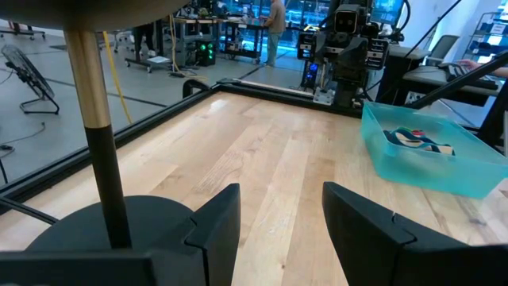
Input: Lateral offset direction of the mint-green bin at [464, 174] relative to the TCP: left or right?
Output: right
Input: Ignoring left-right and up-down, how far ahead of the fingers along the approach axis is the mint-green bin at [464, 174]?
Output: Estimated 255 millimeters.
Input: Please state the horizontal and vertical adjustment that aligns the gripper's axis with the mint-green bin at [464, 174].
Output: Move 307 millimeters to the right and 118 millimeters down.
